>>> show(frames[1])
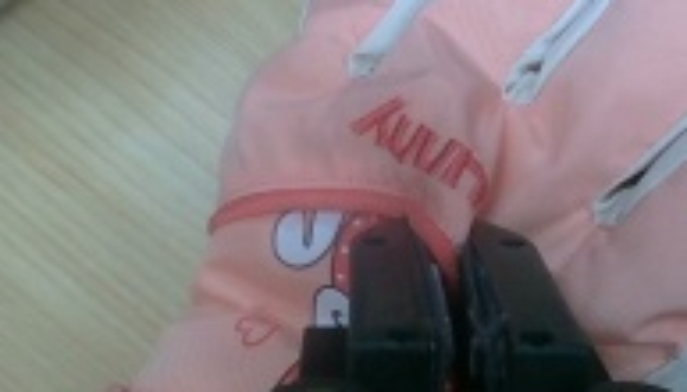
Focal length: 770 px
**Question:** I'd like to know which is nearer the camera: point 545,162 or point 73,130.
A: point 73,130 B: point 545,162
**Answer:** B

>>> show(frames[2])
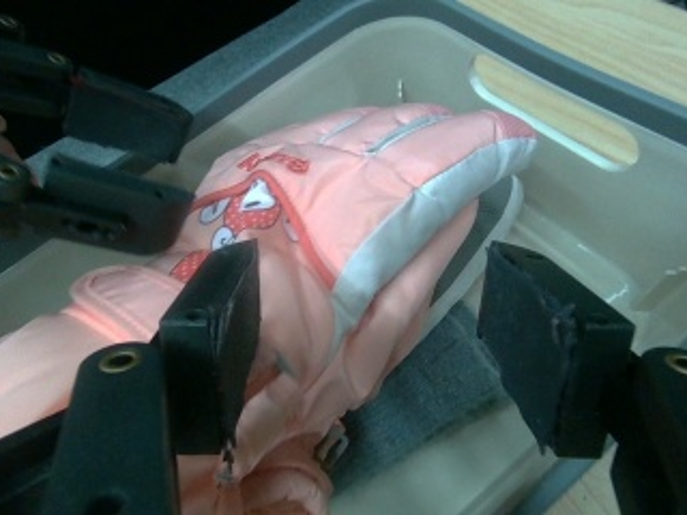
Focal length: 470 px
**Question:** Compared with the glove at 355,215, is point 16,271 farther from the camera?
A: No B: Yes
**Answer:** B

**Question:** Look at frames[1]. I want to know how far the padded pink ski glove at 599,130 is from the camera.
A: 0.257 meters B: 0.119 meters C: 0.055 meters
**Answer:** B

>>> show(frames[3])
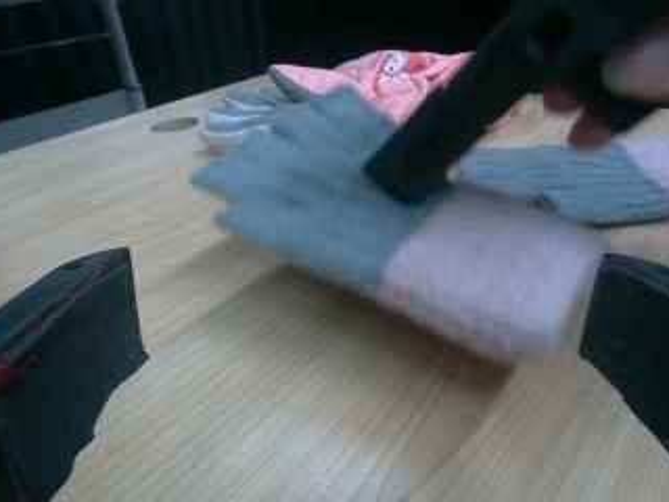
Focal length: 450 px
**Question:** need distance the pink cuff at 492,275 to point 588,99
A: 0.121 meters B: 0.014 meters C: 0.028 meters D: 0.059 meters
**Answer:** D

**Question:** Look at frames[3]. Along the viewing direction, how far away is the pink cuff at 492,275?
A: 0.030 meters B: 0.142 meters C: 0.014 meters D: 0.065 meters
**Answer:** B

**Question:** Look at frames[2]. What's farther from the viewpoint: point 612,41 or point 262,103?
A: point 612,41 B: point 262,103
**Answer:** A

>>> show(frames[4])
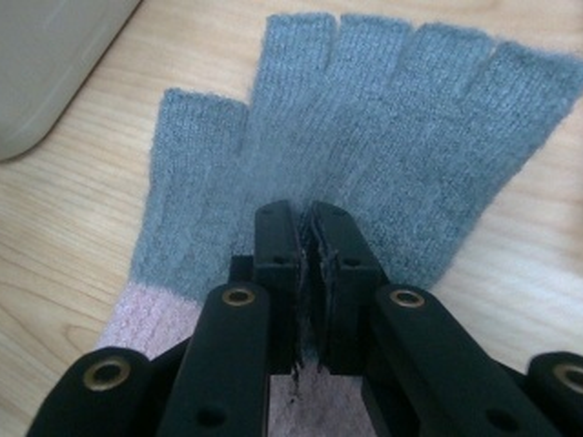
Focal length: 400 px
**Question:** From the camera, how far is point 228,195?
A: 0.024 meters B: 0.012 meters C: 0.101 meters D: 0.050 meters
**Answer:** C

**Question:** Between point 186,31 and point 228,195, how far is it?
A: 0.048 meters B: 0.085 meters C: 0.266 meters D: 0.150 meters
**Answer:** D

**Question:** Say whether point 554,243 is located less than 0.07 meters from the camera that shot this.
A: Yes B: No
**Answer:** B

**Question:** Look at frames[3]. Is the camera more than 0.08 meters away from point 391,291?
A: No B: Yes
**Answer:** B

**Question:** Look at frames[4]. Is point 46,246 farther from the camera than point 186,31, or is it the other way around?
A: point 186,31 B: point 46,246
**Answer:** A

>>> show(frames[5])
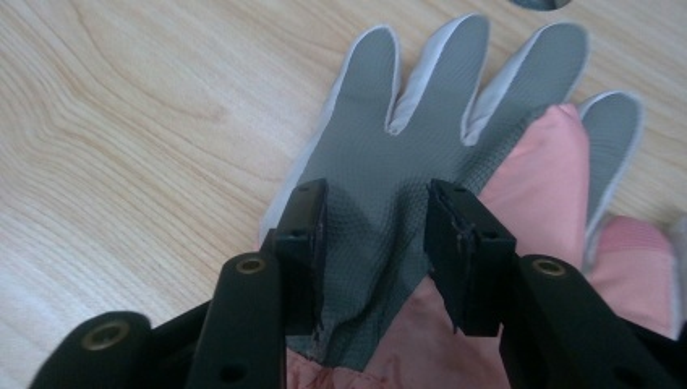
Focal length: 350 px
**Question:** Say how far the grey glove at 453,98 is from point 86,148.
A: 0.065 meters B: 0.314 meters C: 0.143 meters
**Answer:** C

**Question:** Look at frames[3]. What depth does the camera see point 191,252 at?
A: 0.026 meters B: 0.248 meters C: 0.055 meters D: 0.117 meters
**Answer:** B

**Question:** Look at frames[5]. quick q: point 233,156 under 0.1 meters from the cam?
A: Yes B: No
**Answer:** B

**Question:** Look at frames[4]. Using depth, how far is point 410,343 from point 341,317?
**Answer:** 0.019 meters

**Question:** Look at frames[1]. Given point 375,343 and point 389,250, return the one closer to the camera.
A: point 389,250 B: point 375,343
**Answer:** B

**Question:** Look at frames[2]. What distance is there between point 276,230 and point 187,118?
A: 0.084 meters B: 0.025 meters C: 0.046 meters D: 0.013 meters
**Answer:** A

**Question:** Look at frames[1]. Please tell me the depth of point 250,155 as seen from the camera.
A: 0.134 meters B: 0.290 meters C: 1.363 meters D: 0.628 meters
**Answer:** A

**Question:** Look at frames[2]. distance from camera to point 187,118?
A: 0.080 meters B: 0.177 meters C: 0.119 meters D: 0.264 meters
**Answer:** B

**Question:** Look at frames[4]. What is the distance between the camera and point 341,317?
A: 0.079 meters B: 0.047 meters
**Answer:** A

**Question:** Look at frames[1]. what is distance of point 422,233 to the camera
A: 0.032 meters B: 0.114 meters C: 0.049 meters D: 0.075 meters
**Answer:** B

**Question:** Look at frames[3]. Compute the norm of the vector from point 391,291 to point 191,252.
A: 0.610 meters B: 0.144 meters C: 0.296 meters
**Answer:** B

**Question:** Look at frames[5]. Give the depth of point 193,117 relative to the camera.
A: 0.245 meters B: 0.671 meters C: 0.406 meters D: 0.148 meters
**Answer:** D

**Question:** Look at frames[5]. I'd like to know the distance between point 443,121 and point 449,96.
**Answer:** 0.011 meters

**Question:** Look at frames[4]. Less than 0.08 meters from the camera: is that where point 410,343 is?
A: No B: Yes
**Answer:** B

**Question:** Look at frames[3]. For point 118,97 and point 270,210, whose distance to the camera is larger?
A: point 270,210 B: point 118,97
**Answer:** B

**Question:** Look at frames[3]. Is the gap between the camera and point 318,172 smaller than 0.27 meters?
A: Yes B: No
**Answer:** A

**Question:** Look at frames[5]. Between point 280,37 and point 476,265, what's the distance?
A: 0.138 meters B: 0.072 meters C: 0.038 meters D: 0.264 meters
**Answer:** A

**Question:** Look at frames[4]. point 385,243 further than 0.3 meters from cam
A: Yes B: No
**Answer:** B

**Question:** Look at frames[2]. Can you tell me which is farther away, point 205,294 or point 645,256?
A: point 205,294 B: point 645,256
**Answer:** B

